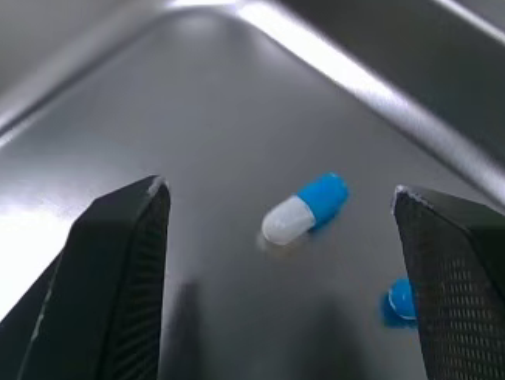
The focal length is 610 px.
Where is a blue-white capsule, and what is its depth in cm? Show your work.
Position in the image: (305, 210)
Edges: (265, 238), (345, 184)
Size in pixels = √((345 - 265)² + (238 - 184)²) = 97 px
Real size ≈ 2.0 cm
Distance = focal length · real size / size in pixels = 610 · 2.0 / 97 = 12.6 cm
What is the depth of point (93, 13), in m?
0.143
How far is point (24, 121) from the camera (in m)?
0.135
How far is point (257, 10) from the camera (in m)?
0.153
